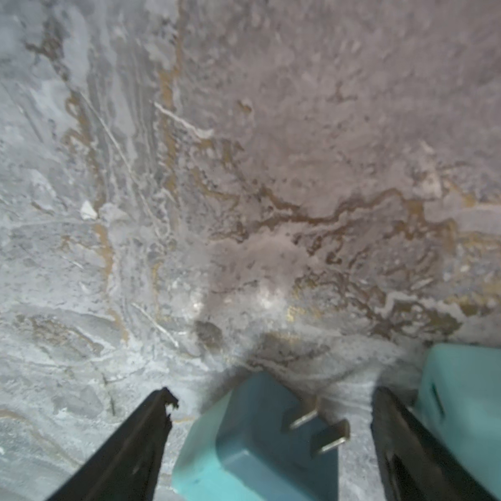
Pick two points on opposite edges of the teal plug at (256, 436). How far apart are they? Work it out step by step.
True size: about 5.7 cm
Opposite edges: (187, 436), (348, 436)
Size in the image = 348 - 187 = 161 px
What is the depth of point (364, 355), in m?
0.092
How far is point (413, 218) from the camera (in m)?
0.073
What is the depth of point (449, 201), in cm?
7.0
